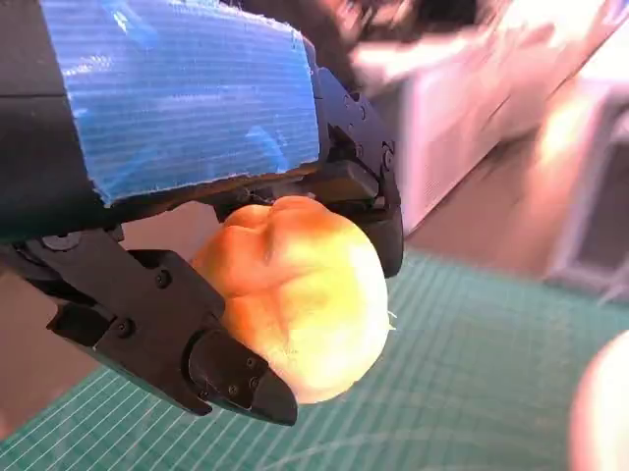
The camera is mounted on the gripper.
distance to the surface at (x=448, y=211) minus distance to the surface at (x=583, y=355) (centimetres) = 146.0
distance to the surface at (x=596, y=190) minus distance to the surface at (x=558, y=295) (centimetres) = 72.6
distance to the surface at (x=505, y=100) minus distance to the surface at (x=31, y=424) (centimetres) = 124.6
real distance the surface at (x=583, y=355) to the surface at (x=596, y=190) (centimetres) = 99.3
range to the surface at (x=250, y=428) (centimetres) = 21.7
the surface at (x=250, y=428) distance from the surface at (x=448, y=211) (centimetres) = 163.8
Euclidean the surface at (x=505, y=100)–the surface at (x=31, y=424) (centimetres) = 166.6
